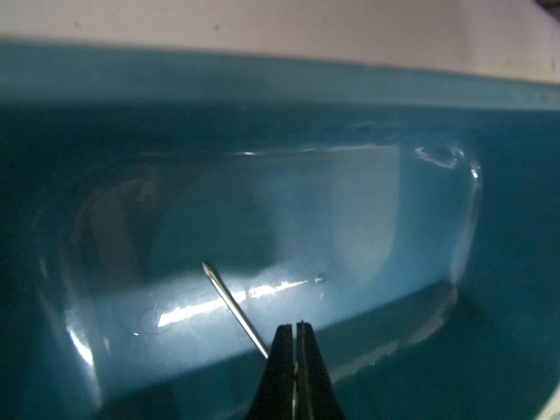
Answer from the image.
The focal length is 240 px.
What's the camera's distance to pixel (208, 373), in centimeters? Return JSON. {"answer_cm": 11.8}
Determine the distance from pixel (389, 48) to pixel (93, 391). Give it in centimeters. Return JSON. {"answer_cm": 18.6}
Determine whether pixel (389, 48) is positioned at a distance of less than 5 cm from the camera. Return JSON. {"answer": false}
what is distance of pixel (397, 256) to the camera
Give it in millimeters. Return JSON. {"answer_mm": 140}
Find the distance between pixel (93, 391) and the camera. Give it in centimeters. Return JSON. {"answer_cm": 10.1}
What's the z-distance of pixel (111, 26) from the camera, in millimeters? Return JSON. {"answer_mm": 74}
